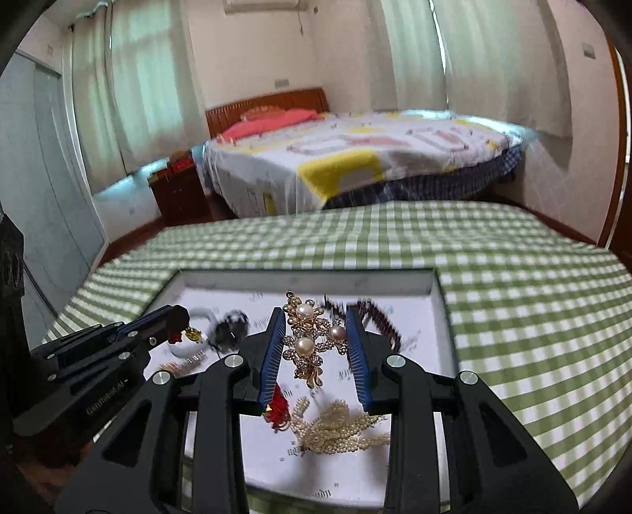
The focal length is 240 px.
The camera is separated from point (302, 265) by 0.320 meters.
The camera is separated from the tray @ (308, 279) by 0.263 meters.
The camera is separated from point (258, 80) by 2.066 meters.
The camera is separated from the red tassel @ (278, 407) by 0.159 meters.
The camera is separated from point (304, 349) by 0.116 meters.
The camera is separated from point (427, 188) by 0.684 meters.
